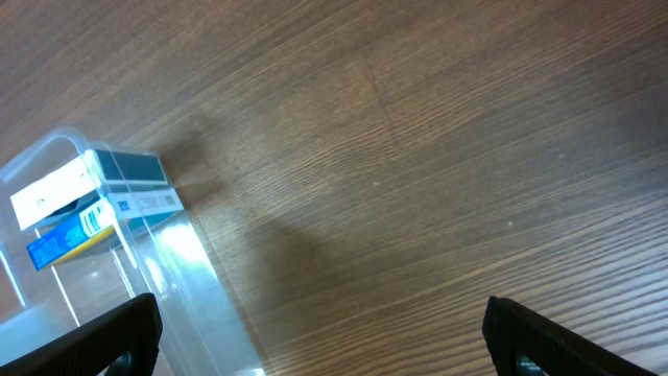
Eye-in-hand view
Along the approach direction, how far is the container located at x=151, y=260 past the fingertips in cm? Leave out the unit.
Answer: 18.0
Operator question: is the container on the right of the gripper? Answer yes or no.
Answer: no
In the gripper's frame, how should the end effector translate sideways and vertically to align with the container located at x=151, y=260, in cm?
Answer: left 16.6 / down 11.9
